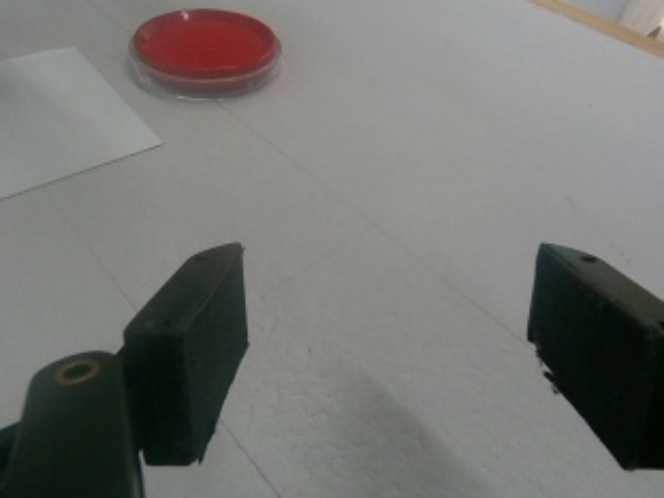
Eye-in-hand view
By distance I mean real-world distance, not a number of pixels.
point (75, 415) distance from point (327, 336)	4.1 inches
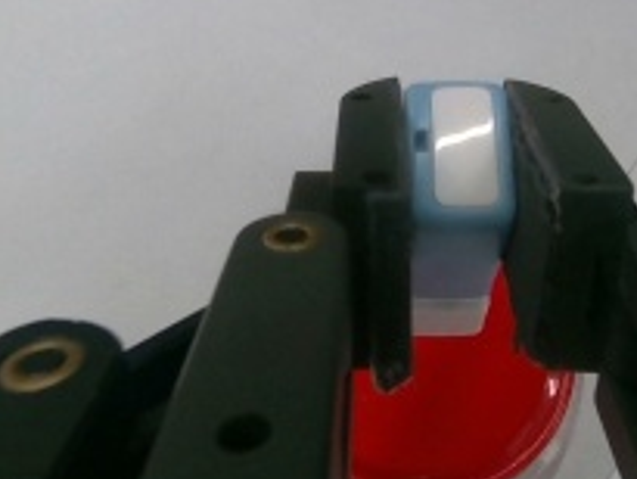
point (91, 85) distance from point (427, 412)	6.0 inches
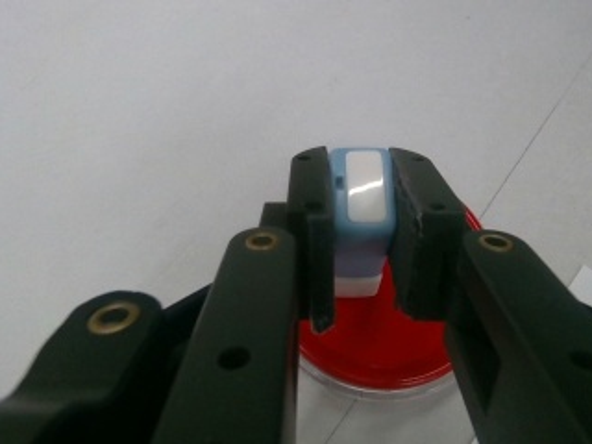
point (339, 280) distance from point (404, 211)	1.3 inches
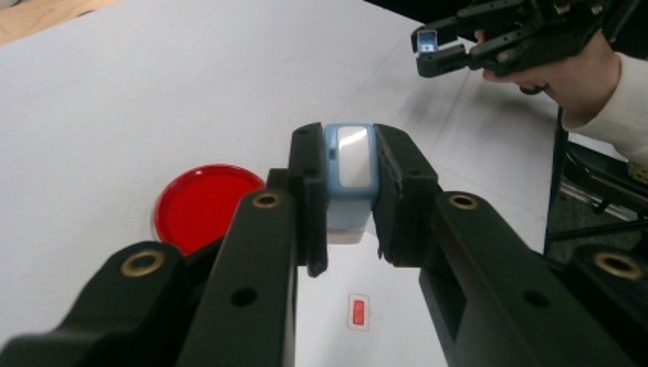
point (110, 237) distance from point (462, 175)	10.8 inches
